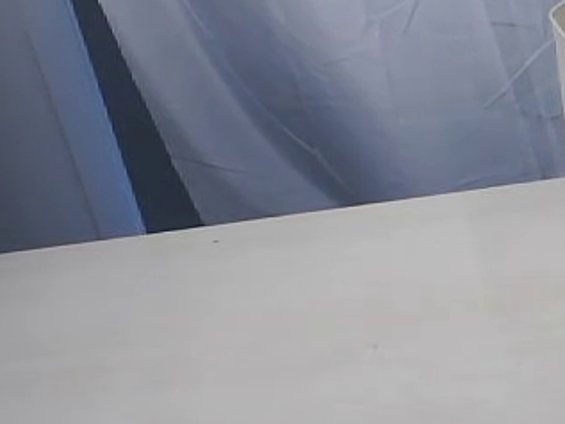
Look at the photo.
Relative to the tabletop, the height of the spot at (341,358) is 0.0 centimetres.
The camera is 27.9 centimetres above the tabletop.
